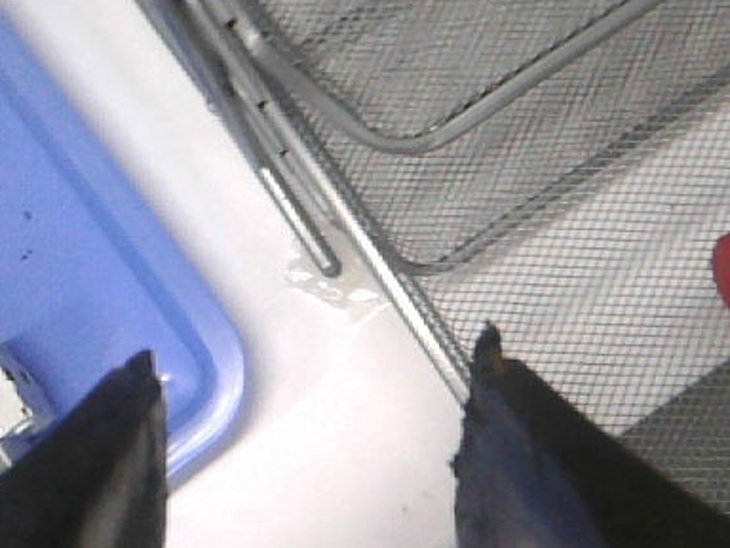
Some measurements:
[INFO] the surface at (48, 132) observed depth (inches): 15.7
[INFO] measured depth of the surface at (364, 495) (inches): 15.7
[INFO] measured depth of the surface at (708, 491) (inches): 13.5
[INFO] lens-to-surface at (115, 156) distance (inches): 16.8
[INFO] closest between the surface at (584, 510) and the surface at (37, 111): surface at (584, 510)
